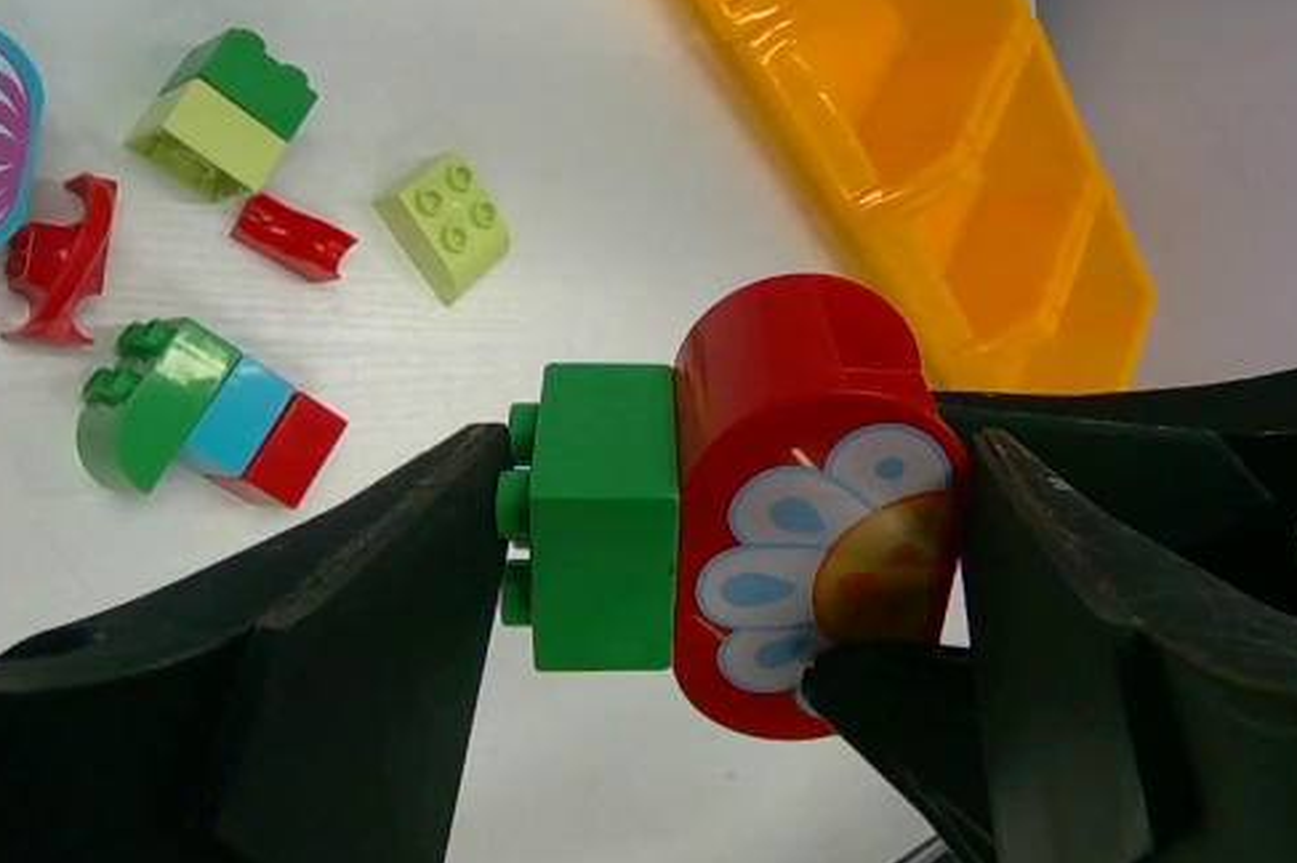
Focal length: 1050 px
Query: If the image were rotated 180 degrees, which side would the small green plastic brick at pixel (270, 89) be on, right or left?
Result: Right
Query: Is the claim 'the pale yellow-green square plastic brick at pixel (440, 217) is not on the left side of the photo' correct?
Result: No
